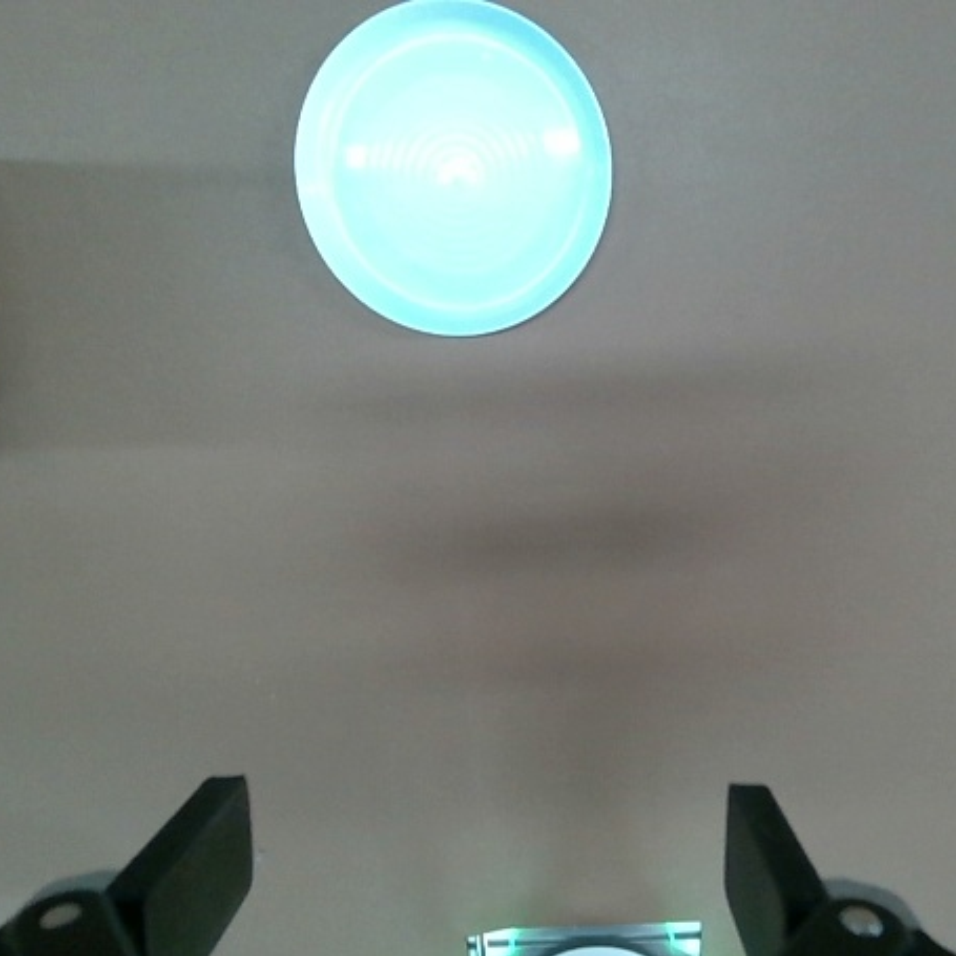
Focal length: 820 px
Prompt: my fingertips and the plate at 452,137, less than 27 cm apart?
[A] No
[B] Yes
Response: [A] No

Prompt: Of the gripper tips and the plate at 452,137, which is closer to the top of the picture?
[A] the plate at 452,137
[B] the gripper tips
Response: [A] the plate at 452,137

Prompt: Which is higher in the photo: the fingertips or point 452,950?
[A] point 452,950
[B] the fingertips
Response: [B] the fingertips

